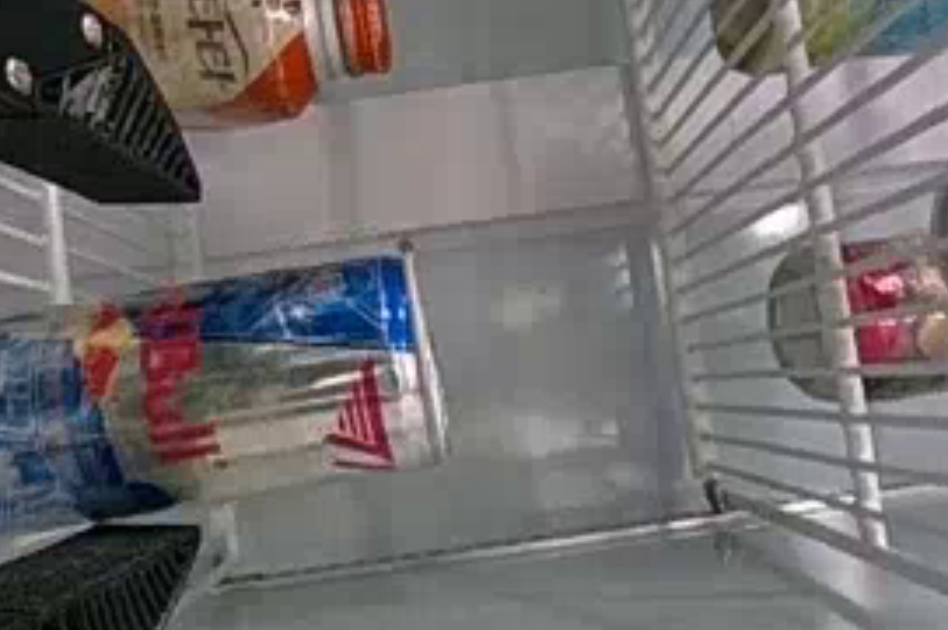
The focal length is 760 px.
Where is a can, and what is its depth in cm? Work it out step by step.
Location: (232, 386)
Endpoints: (110, 306), (144, 509)
Apparent size = √((144 − 110)² + (509 − 306)²) = 206 px
Real size ≈ 4.6 cm
Distance from the camera = focal length × real size / apparent size = 760 × 4.6 / 206 = 17.0 cm
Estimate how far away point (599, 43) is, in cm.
46.9
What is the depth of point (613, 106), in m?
0.455
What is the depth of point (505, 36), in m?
0.470
